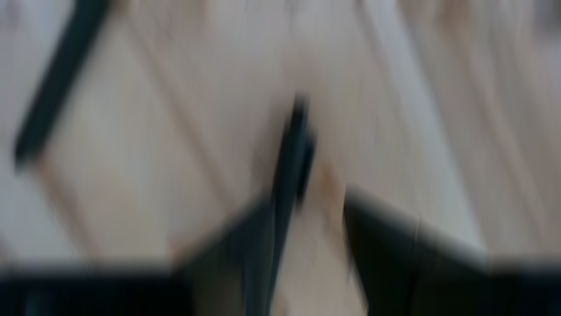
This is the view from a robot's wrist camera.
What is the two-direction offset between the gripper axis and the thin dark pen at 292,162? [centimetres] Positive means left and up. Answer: (0.8, 1.5)
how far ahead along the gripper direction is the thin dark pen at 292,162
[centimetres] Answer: 0.8
